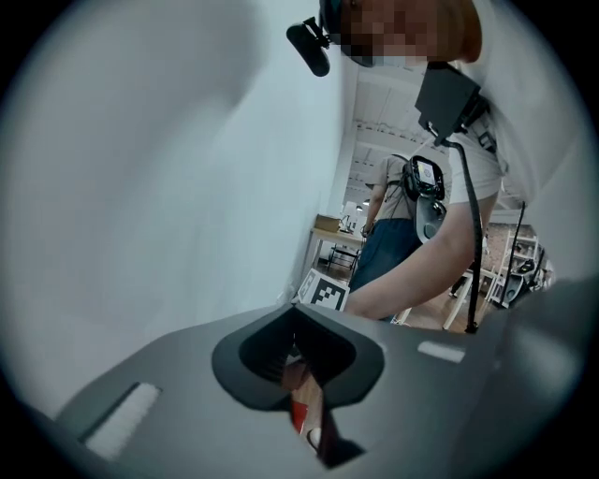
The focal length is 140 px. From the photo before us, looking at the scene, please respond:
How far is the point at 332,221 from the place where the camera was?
3.844ft

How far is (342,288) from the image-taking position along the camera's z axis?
241 millimetres
